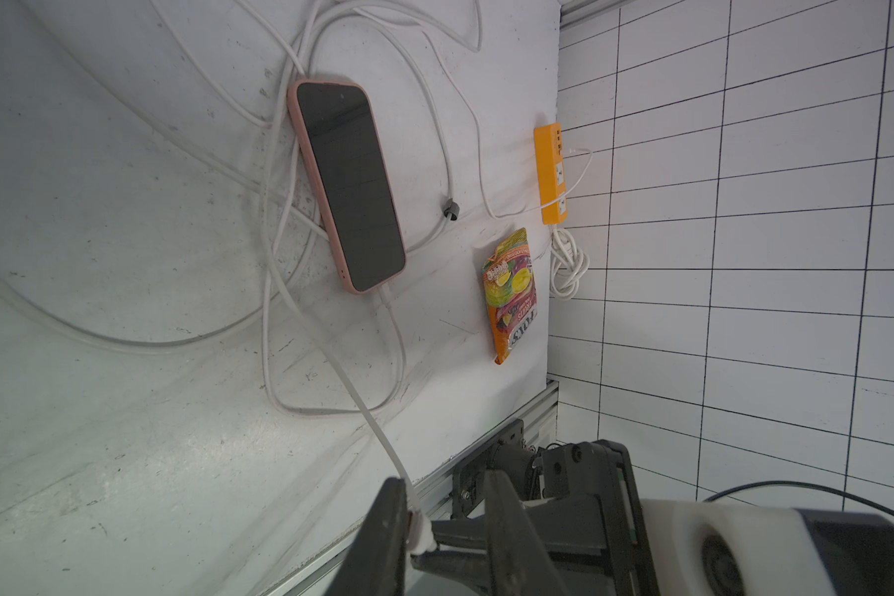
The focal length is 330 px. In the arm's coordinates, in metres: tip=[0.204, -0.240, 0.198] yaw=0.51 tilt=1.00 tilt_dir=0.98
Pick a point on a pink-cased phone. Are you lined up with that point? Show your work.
Pink-cased phone: pixel (293, 88)
Where the gripper would land if lowered straight down: (189, 374)
Gap right in the picture ≈ 0.064 m
Gap up in the picture ≈ 0.173 m
Picture right, in the arm's axes = (cos(yaw), sin(yaw)) = (cos(0.51), sin(0.51)) = (0.873, 0.488)
Picture up, in the arm's axes = (-sin(yaw), cos(yaw)) = (-0.488, 0.873)
Move = gap right × picture right + gap up × picture up = 0.064 × (0.873, 0.488) + 0.173 × (-0.488, 0.873) = (-0.029, 0.182) m
Target = tip + move = (0.204, -0.240) + (-0.029, 0.182) = (0.175, -0.058) m
Distance to move = √((-0.029)² + 0.182²) = 0.184 m
Lined up (within 0.02 m)? 0.184 ≥ 0.02, so no
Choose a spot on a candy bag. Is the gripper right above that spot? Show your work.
Candy bag: pixel (508, 267)
Where the gripper would land if lowered straight down: (189, 374)
Gap right in the picture ≈ 0.367 m
Gap up in the picture ≈ 0.060 m
Picture right, in the arm's axes = (cos(yaw), sin(yaw)) = (cos(0.51), sin(0.51)) = (0.873, 0.488)
Picture up, in the arm's axes = (-sin(yaw), cos(yaw)) = (-0.488, 0.873)
Move = gap right × picture right + gap up × picture up = 0.367 × (0.873, 0.488) + 0.060 × (-0.488, 0.873) = (0.291, 0.231) m
Target = tip + move = (0.204, -0.240) + (0.291, 0.231) = (0.495, -0.009) m
Distance to move = √(0.291² + 0.231²) = 0.372 m
Lined up (within 0.02 m)? 0.372 ≥ 0.02, so no
